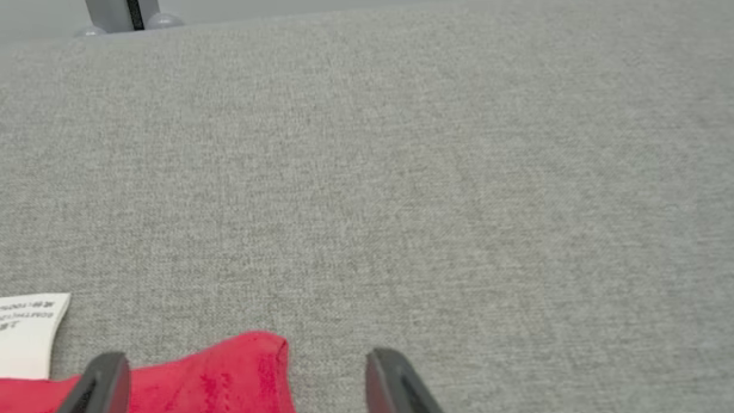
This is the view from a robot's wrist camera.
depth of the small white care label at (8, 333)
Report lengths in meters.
about 0.136 m
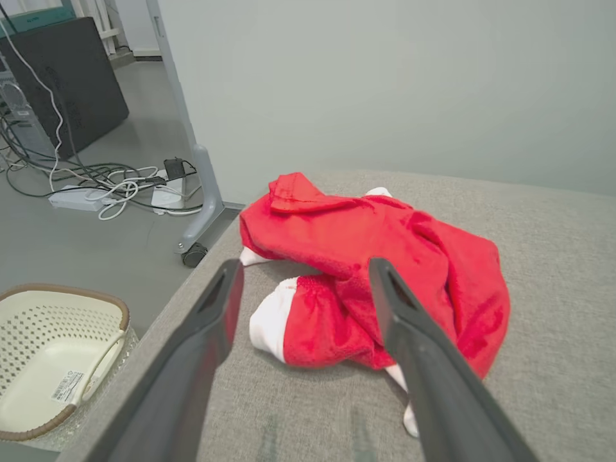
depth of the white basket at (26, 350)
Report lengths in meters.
about 0.576 m
